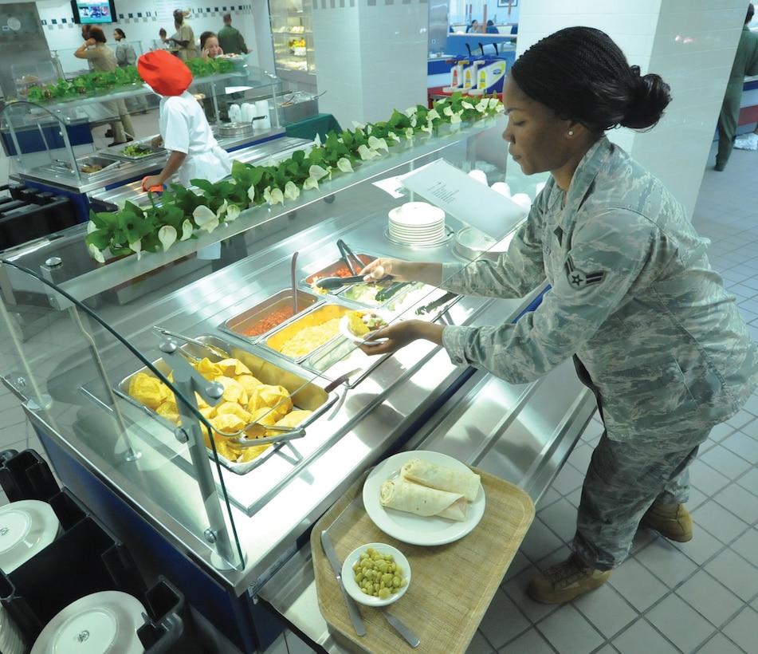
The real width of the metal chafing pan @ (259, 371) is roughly 0.3 meters.
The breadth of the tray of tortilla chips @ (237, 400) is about 0.3 meters.
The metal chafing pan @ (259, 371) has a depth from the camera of 1.8 meters.
